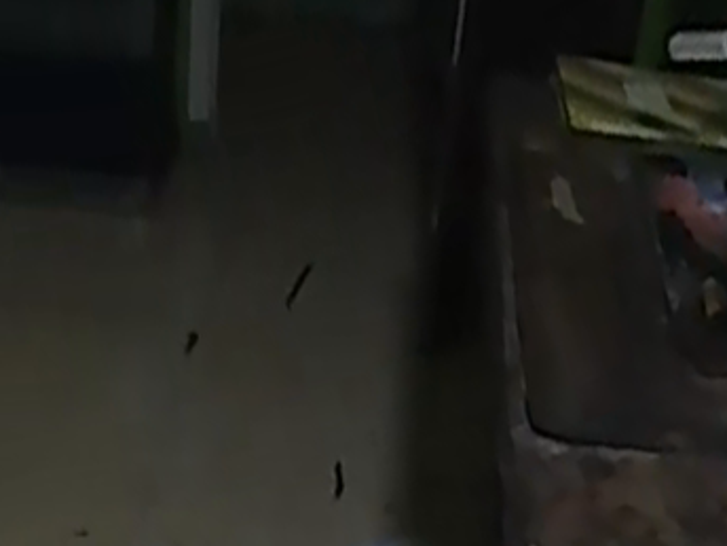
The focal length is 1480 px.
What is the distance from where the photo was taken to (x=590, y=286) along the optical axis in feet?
4.195

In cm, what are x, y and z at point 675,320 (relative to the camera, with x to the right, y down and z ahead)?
(25.0, 3.8, 117.1)

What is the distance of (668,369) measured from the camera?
1.146m

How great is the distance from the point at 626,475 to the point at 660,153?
0.562m

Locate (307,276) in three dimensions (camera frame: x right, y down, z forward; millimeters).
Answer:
(-107, 7, 2887)

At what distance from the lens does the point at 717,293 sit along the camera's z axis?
1.141 metres

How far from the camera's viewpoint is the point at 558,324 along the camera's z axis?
1.233 m

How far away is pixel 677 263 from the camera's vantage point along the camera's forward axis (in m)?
1.231

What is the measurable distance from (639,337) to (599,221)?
0.500ft

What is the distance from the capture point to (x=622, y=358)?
3.961 feet

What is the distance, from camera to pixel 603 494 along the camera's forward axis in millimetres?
979

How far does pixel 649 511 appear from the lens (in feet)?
3.101

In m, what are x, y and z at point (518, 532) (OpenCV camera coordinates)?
(0.096, 0.161, 0.908)

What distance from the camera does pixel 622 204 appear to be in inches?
53.31
